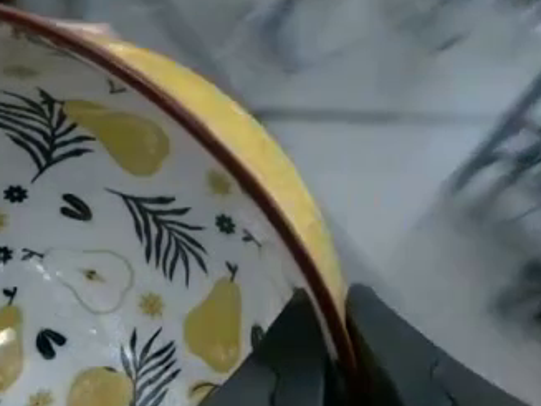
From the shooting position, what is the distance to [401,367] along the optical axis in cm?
6.9

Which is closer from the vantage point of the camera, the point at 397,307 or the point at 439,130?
the point at 397,307

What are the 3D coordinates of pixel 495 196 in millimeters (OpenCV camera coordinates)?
(1234, -35, 2911)

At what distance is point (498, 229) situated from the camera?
267.1 centimetres

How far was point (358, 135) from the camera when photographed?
9.280ft

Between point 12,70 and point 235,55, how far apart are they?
2.94 m

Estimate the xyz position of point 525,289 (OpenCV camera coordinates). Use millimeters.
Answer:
(1151, 390, 2382)

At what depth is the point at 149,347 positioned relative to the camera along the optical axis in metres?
0.14

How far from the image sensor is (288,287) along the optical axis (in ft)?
0.38

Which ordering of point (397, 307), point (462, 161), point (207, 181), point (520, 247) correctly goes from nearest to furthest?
point (207, 181)
point (397, 307)
point (520, 247)
point (462, 161)

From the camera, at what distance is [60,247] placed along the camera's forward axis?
0.14 m

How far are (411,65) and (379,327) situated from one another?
3.98 metres

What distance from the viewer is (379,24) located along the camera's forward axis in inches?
163.52

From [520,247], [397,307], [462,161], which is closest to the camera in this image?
[397,307]

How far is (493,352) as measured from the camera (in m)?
2.00

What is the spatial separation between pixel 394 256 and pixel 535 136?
3.119 feet

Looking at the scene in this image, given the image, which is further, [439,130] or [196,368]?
[439,130]

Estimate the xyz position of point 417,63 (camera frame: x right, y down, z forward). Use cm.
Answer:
(106.8, -100.5, 388.0)

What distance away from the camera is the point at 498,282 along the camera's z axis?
7.699ft

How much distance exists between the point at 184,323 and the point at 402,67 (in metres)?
3.87

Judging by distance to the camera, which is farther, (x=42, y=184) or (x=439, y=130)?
(x=439, y=130)

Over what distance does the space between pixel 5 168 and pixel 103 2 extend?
2913 millimetres

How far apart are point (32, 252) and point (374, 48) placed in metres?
3.88
